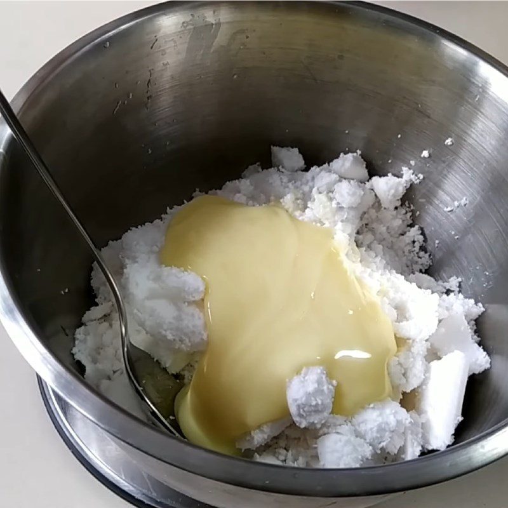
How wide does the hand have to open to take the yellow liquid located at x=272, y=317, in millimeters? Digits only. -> 105
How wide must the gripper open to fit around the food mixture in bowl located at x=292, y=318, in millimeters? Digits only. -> 179
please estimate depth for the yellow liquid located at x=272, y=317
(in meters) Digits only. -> 0.455
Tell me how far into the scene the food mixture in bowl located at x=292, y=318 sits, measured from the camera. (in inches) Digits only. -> 17.9
